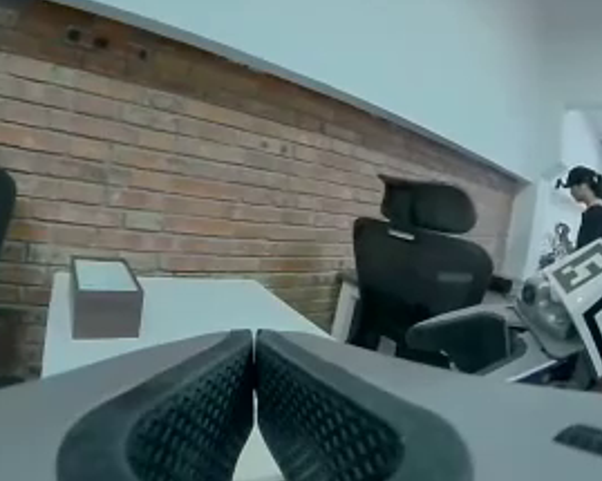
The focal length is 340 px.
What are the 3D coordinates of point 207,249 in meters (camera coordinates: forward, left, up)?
(1.032, 0.289, -0.034)

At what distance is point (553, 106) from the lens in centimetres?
244.8

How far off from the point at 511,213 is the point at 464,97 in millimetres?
1533

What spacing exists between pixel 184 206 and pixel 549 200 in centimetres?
310.7

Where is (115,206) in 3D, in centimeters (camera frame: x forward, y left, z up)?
(82.3, 49.7, 7.5)

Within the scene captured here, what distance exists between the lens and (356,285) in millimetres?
1393

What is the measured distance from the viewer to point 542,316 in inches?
10.66

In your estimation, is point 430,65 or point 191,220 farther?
point 430,65

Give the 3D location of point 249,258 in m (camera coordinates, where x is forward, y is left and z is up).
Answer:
(1.139, 0.171, -0.063)

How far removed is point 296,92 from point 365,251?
601 mm

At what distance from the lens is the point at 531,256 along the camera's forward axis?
265.7 cm

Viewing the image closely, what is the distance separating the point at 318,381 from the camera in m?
0.096

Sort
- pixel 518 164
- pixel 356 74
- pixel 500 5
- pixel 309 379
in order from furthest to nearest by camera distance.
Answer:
pixel 518 164
pixel 500 5
pixel 356 74
pixel 309 379

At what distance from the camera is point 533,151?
2.458m

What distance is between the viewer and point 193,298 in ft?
2.834

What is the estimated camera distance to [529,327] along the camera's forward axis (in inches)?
11.09

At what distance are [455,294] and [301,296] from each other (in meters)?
0.581

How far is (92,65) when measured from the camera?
679mm

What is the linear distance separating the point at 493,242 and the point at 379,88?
6.224 ft

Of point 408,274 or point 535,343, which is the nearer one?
point 535,343

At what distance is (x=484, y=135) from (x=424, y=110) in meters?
0.677

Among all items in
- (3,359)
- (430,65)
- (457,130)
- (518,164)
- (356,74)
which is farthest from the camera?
(518,164)
